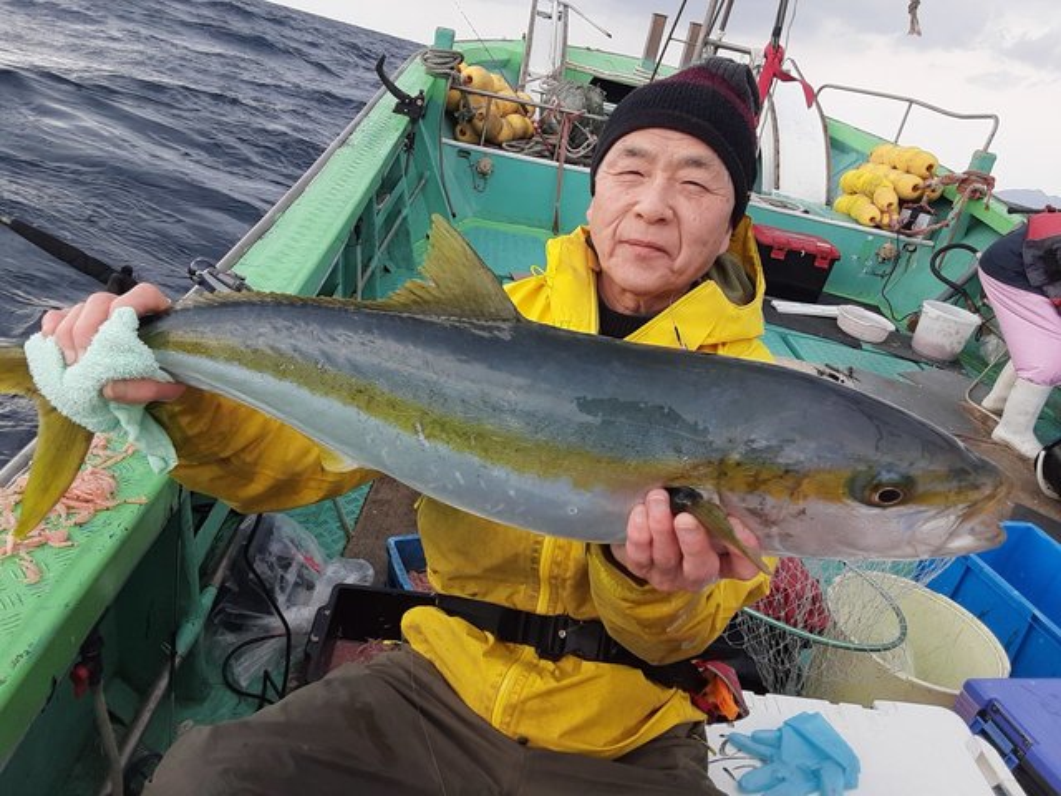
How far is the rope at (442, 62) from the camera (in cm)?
490.0
